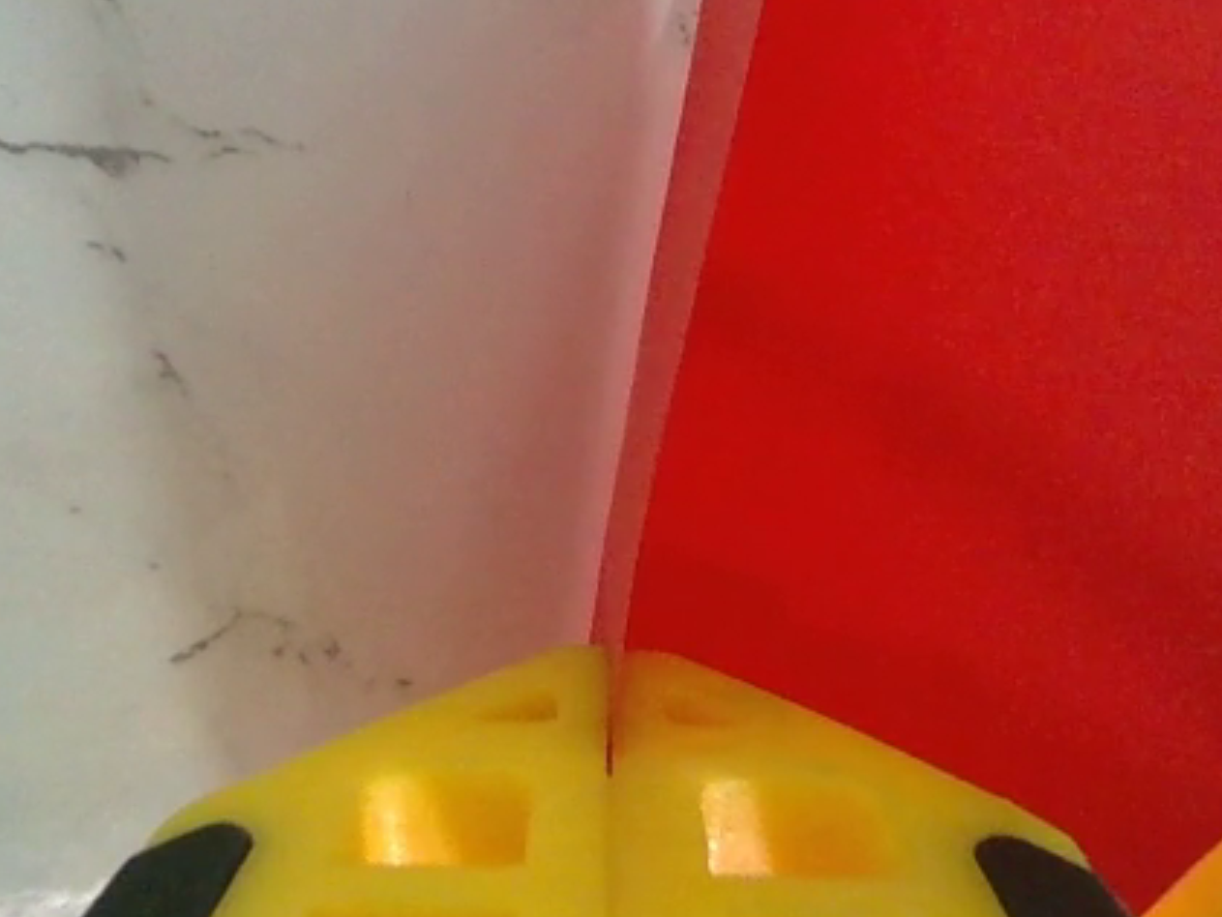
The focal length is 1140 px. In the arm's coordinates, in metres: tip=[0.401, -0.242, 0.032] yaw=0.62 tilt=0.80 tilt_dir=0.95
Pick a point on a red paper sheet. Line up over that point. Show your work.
Red paper sheet: pixel (1098, 442)
Going straight down, the gripper lands at: (469, 624)
Error right in the image ≈ 0.041 m
Error up in the image ≈ 0.020 m
Image right, in the arm's axes = (cos(yaw), sin(yaw)) = (cos(0.62), sin(0.62)) = (0.814, 0.581)
Image up, in the arm's axes = (-sin(yaw), cos(yaw)) = (-0.581, 0.814)
Move = error right × image right + error up × image up = 0.041 × (0.814, 0.581) + 0.020 × (-0.581, 0.814) = (0.022, 0.040) m
Goal = tip + move = (0.401, -0.242) + (0.022, 0.040) = (0.423, -0.202) m
Distance to move = √(0.022² + 0.040²) = 0.046 m
Lined up before the move (within 0.02 m)? 0.046 ≥ 0.02, so no
